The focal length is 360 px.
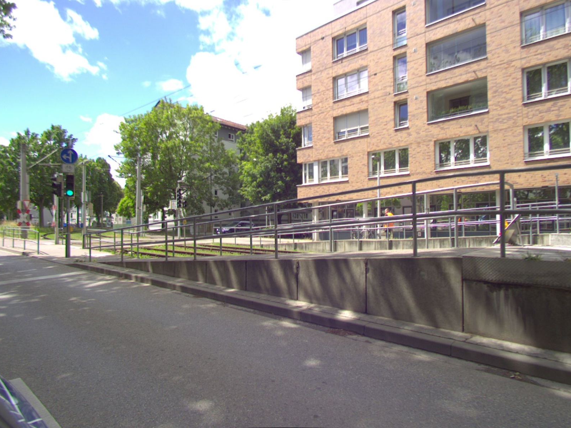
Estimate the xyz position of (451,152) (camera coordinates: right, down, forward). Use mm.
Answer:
(9209, -3310, 19696)

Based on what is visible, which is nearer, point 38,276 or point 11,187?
point 38,276

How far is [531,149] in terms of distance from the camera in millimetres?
17194

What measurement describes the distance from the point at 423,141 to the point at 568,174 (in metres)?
6.98

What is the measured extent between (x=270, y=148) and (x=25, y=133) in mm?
41595

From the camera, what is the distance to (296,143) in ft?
98.5

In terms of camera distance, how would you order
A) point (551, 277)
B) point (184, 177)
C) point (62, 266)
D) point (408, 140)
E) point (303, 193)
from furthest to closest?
point (184, 177)
point (303, 193)
point (408, 140)
point (62, 266)
point (551, 277)

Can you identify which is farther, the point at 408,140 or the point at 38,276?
the point at 408,140

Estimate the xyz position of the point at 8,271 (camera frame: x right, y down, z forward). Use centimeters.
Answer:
(-834, 168, 1080)

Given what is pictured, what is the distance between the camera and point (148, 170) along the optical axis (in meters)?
35.3

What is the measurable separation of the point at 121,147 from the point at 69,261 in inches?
1134

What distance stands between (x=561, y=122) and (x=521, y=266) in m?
17.3

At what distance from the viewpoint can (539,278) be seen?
3378 mm

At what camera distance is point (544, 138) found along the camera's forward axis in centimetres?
1683

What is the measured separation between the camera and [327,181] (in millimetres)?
25302

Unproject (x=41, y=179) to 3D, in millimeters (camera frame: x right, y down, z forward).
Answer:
(-34217, -4730, 50207)

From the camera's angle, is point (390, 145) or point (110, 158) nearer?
point (390, 145)

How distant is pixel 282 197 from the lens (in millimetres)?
32526

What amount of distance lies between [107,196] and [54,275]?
73783 millimetres

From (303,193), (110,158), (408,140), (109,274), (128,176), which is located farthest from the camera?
(128,176)

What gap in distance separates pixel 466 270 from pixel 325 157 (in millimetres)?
21811

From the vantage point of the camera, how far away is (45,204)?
53.0m

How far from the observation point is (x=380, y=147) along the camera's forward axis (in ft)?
73.0
